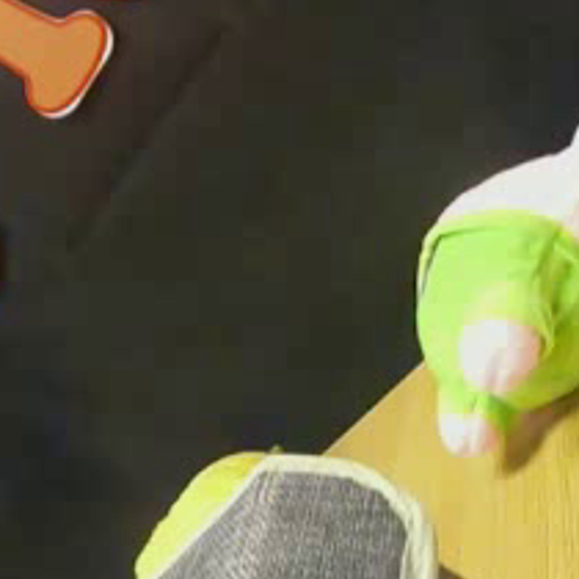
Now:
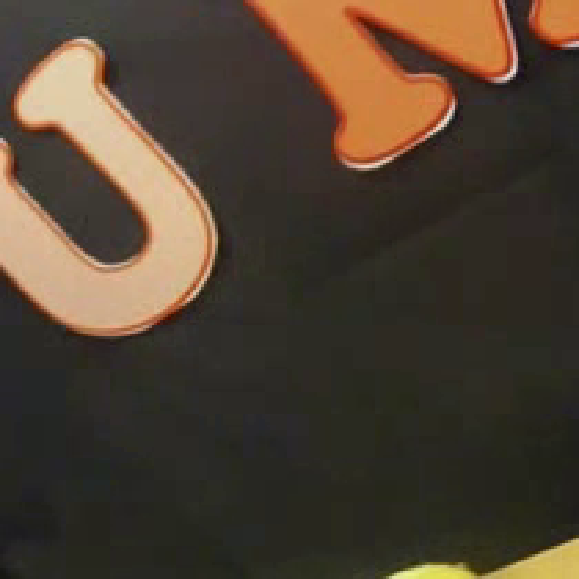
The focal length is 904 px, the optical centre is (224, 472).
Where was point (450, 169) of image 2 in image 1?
[139, 87]
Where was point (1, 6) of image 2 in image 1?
out of view
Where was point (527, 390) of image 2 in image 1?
[298, 269]
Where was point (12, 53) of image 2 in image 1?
out of view
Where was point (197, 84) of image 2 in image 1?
out of view
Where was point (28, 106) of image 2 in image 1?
out of view
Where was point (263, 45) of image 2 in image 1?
out of view
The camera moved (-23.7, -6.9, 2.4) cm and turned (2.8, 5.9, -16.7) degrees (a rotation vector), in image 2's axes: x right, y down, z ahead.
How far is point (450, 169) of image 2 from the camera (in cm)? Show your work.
Match in image 1: (139, 87)
Lens distortion: too large to triangulate
Depth by eye ~ 70.5 cm
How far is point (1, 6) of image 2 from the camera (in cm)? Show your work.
Match in image 1: out of view, so can't triangulate
Depth by eye ~ 76.8 cm
